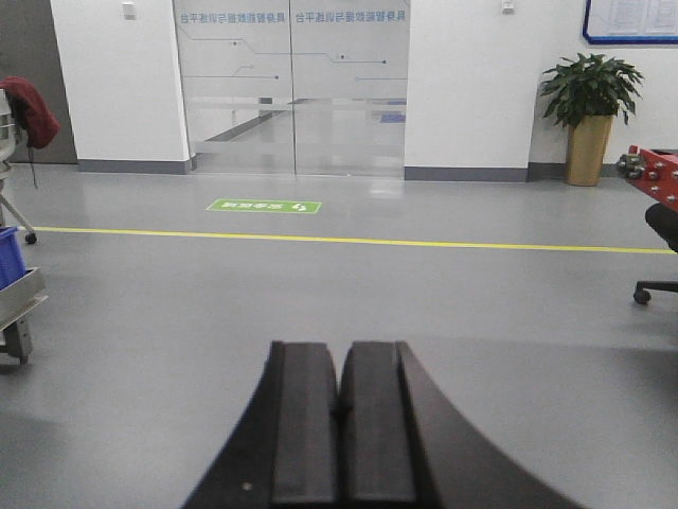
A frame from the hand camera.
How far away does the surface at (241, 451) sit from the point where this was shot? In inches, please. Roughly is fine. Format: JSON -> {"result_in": 3}
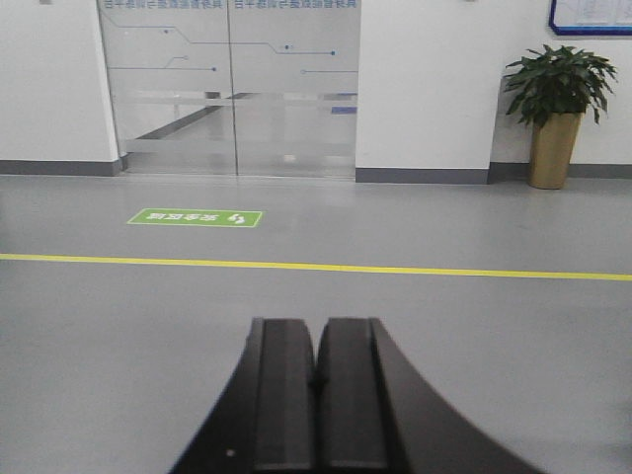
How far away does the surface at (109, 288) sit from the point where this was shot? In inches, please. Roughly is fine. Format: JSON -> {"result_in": 81}
